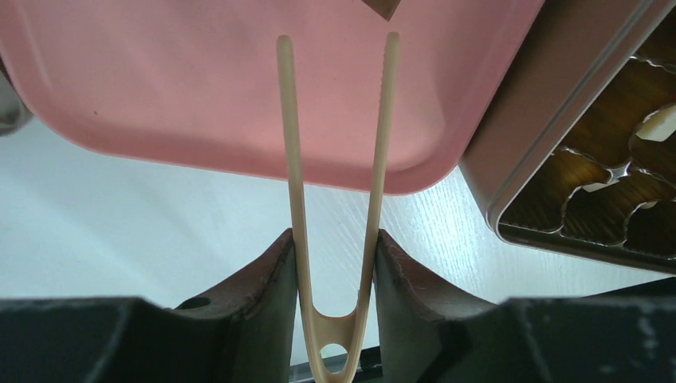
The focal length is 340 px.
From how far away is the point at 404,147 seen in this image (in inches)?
7.83

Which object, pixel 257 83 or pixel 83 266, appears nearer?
pixel 257 83

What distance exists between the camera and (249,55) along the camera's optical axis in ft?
0.532

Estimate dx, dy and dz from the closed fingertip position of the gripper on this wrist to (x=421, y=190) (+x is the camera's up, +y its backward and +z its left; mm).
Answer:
(19, -55, -50)

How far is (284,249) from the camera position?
11.3cm

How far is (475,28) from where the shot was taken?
15.7 cm

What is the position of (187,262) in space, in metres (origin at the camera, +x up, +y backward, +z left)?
(-0.054, -0.265, 0.118)

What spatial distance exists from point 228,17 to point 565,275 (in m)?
0.323

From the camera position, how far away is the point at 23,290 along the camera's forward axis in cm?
28.0

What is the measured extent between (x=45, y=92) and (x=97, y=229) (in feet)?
0.351

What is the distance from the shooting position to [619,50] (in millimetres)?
113

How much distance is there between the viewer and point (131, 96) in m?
0.173

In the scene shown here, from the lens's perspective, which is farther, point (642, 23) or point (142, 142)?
point (142, 142)

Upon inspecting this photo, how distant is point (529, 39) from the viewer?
157mm

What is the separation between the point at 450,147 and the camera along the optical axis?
0.193 m

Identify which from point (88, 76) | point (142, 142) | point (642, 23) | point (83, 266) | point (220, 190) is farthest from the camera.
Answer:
point (83, 266)

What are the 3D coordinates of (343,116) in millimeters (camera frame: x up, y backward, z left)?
(41, -185, -2)

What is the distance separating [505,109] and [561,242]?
0.079 m

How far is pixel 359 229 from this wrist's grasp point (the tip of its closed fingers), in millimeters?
99

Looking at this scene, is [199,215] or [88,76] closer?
[88,76]

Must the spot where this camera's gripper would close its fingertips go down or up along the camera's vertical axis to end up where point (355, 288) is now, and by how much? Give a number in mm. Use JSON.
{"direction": "down", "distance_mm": 65}

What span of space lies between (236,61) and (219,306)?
5.19 inches

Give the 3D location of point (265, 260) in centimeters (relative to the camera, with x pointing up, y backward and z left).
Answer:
(-2.0, -10.3, 2.2)

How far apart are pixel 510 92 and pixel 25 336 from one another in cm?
18.2

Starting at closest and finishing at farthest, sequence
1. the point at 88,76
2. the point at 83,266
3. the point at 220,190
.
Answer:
the point at 88,76
the point at 220,190
the point at 83,266

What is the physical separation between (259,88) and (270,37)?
26 mm

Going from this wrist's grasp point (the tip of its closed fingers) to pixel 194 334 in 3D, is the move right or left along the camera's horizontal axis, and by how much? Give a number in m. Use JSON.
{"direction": "left", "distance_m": 0.018}
